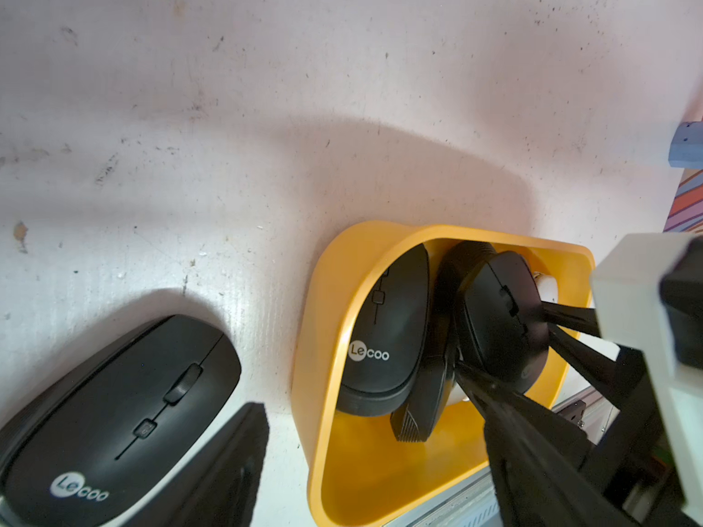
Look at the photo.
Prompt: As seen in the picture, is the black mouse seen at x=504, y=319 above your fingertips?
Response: Yes.

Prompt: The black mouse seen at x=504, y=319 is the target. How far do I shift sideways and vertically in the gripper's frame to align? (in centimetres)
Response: 8.3 cm to the right, 3.9 cm down.

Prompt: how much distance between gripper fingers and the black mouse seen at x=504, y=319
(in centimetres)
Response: Approximately 13.1 cm.

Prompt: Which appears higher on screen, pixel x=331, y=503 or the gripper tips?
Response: The gripper tips.

